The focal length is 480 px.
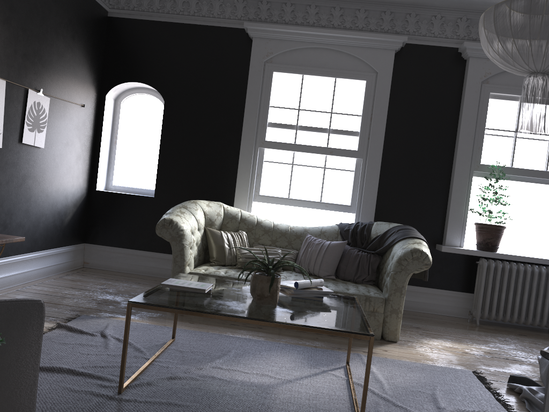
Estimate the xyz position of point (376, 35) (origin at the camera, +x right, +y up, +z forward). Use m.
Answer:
(1.28, 2.26, 5.97)

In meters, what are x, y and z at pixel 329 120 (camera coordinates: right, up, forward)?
(0.72, 1.24, 6.21)

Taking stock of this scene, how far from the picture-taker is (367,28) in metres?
6.19

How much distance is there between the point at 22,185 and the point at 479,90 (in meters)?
5.49

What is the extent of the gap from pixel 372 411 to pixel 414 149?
402 centimetres

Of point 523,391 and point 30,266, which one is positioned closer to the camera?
point 523,391

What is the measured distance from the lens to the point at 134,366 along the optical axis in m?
3.27

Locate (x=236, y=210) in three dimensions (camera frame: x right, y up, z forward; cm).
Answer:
(-46, 6, 581)

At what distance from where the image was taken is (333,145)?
6.22 meters

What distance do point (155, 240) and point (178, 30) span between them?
2.87m

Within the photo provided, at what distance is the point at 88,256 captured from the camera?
6.60m

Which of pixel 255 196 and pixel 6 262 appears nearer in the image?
pixel 6 262

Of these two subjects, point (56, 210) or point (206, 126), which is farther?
point (206, 126)

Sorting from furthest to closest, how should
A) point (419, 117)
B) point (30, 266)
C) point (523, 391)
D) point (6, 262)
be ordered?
point (419, 117) → point (30, 266) → point (6, 262) → point (523, 391)

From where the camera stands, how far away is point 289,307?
3129 mm

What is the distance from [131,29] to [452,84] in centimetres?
435

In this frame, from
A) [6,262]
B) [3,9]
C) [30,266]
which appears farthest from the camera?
[30,266]

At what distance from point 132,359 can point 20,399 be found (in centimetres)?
171

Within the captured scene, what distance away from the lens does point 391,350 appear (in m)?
4.37

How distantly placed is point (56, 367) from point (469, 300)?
504 cm

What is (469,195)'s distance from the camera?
19.9 ft

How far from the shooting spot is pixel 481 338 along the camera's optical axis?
5230mm

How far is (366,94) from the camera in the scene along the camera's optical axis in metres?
6.14
